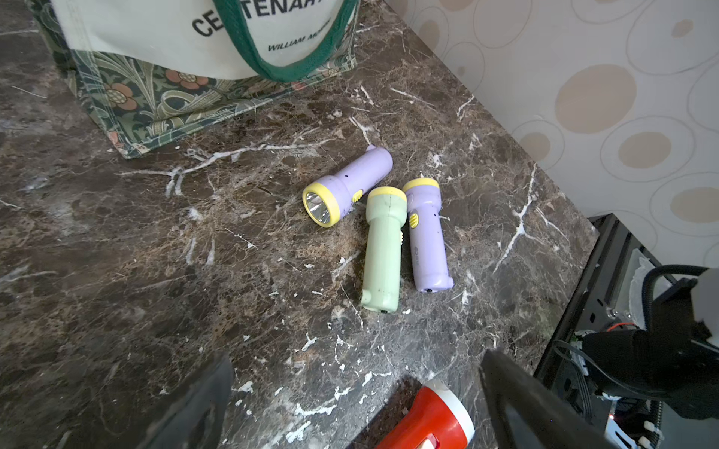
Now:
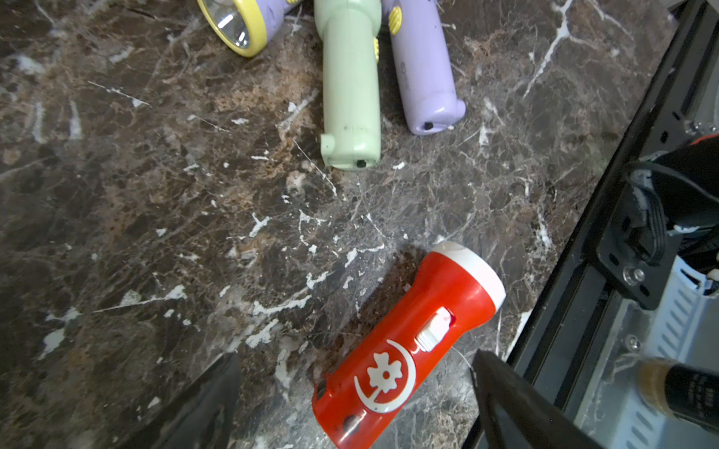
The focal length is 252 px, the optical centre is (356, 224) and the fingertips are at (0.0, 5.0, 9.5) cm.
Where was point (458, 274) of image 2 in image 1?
[443, 408]
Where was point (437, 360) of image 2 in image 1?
out of view
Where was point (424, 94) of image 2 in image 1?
[428, 273]
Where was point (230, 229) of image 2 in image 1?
[290, 342]
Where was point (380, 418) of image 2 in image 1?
out of view
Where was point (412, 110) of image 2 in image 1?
[419, 279]
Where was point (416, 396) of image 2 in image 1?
out of view
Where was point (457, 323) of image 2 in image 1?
[441, 447]
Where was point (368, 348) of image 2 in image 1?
out of view
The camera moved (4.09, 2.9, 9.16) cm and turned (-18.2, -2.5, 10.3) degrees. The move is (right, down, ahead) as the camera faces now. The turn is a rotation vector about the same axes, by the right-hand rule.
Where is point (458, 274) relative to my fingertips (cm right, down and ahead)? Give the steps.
Match in image 1: (443, 408)
Lens distortion: small, but non-square pixels can throw off triangulation
Estimated depth ≈ 13.5 cm
Right of the camera ≈ 5.5 cm
Down from the camera ≈ 2.5 cm
Offset = (right, down, depth) - fingertips = (5.5, 2.5, 13.5) - (0.0, 5.0, 9.5) = (5.5, -2.5, 4.0) cm
Between the fingers? no
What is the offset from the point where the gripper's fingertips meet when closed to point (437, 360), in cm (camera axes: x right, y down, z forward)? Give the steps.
Match in image 1: out of view, so can't triangulate
Estimated depth ≈ 13.5 cm
Right of the camera ≈ 4.4 cm
Down from the camera ≈ 6.8 cm
Offset = (right, down, depth) - fingertips = (4.4, 6.8, 13.5) - (0.0, 5.0, 9.5) = (4.4, 1.8, 4.0) cm
Between the fingers? no
